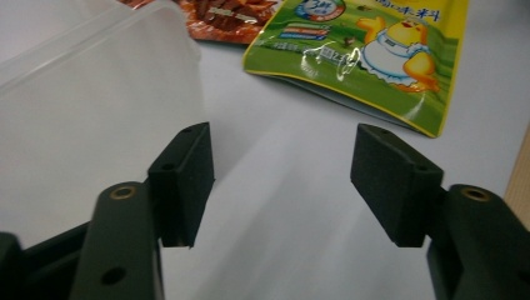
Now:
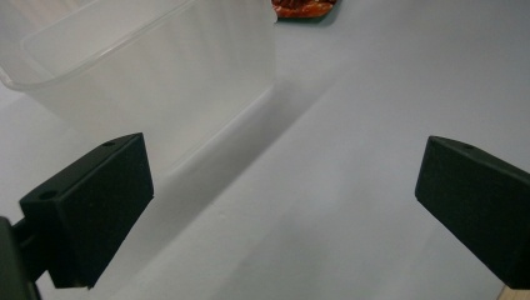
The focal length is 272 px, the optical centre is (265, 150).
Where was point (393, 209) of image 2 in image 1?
[333, 286]
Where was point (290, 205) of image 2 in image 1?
[220, 288]
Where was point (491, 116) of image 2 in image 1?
hidden
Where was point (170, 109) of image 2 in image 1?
[54, 184]
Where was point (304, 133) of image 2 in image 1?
[237, 189]
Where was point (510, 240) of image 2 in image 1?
on the gripper
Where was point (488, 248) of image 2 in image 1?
on the gripper
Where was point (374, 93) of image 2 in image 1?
[313, 139]
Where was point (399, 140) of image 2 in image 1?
[338, 198]
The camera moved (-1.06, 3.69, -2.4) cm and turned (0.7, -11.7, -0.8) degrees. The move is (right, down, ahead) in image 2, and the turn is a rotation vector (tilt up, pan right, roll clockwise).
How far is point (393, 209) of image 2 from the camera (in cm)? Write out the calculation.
Same point in image 1: (333, 286)
Lens distortion: small
With the camera's turn undone = (333, 286) rotated by (-0.7, 11.7, 0.8) degrees = (395, 302)
Shift in y = 302 - 209 = 93 px
Pixels from centre = 302 - 150 = 152 px
Depth = (focal length · move down - pixels from centre · move ahead) / shift = (272 · 3.69 - 152 · (-2.4)) / 93 = (1003.68 - (-364.8)) / 93 = 1368.48 / 93 = 14.7 cm
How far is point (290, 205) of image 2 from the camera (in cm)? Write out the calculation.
Same point in image 1: (220, 288)
Lens distortion: small
With the camera's turn undone = (220, 288) rotated by (-0.7, 11.7, 0.8) degrees = (274, 290)
Shift in y = 290 - 205 = 85 px
Pixels from centre = 290 - 150 = 140 px
Depth = (focal length · move down - pixels from centre · move ahead) / shift = (272 · 3.69 - 140 · (-2.4)) / 85 = (1003.68 - (-336)) / 85 = 1339.68 / 85 = 15.8 cm
